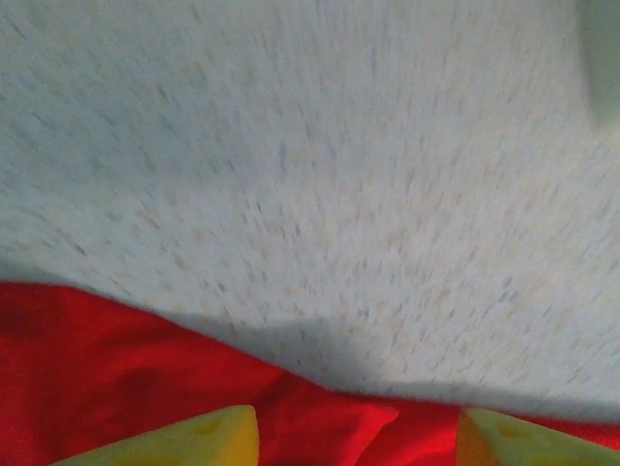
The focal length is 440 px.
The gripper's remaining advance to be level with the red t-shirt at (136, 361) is 83 mm.
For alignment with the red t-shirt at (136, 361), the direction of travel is left.
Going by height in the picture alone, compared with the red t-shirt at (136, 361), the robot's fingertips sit lower.
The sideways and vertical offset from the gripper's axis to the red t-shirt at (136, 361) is 96 mm left and 49 mm down.
